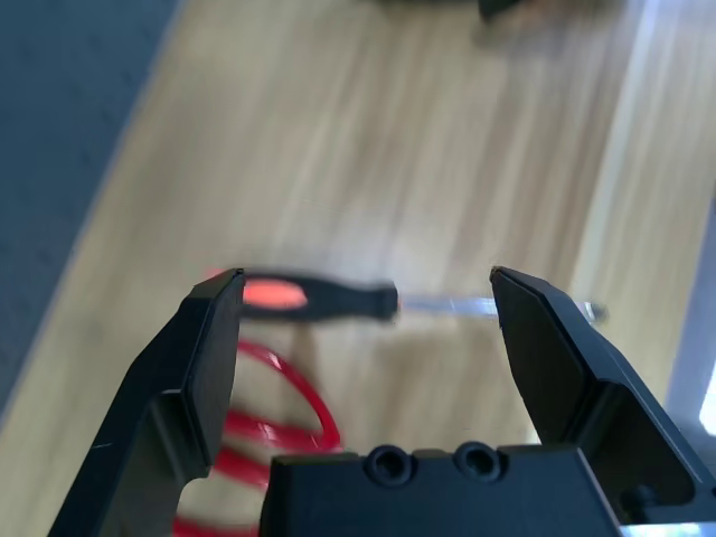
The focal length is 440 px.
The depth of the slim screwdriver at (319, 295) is 0.21 m.
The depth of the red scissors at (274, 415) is 0.21 m.
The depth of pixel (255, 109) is 0.24 m.
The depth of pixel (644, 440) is 0.07 m.
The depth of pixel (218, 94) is 0.24 m.
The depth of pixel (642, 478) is 0.07 m.
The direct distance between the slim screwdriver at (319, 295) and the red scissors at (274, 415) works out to 0.06 m.
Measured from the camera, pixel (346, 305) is 0.21 m away.
